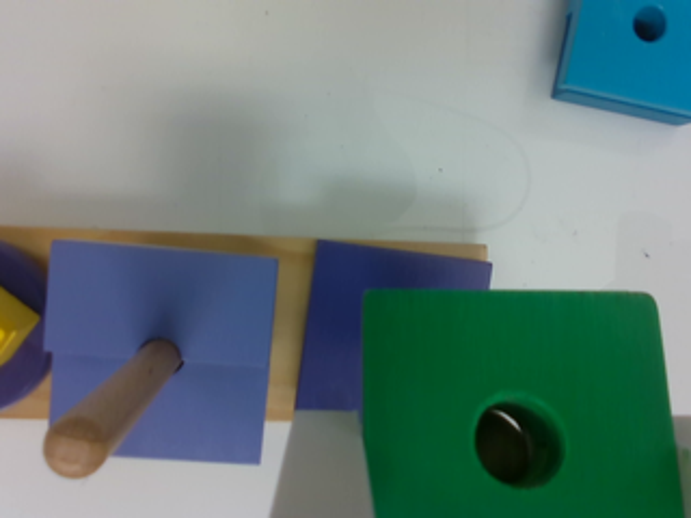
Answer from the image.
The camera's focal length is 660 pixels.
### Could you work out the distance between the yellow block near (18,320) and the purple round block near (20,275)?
24 mm.

